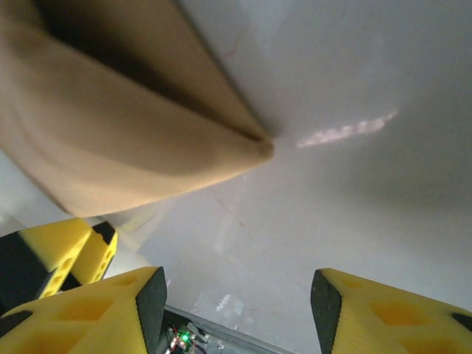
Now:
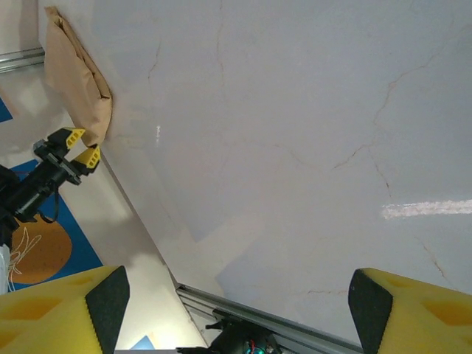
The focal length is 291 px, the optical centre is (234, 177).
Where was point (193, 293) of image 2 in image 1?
hidden
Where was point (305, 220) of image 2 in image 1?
[169, 246]
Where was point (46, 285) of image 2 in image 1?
on the gripper
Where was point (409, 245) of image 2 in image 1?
[286, 283]
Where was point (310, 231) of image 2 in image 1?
[180, 256]
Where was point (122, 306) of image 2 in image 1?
on the gripper
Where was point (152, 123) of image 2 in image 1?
out of view
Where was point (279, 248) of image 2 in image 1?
[158, 264]
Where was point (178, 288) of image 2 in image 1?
hidden
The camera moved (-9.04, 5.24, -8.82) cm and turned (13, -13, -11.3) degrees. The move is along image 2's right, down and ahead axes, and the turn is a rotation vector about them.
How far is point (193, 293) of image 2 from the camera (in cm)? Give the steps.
Match in image 1: hidden, so can't triangulate
Estimated depth ≈ 73.8 cm
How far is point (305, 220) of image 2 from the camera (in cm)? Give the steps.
Match in image 1: (169, 246)
Lens distortion: small
Corrected for the turn = (169, 246) rotated by (-13, 13, 11.3) degrees = (214, 309)
Shift in x = 214 - 305 = -91 px
Pixels from centre = 214 - 234 = -20 px
Depth = (focal length * move right - pixels from centre * move ahead) / shift = (291 * (-9.04) - (-20) * (-8.82)) / (-91) = (-2630.64 - 176.4) / (-91) = -2807.04 / (-91) = 30.8 cm
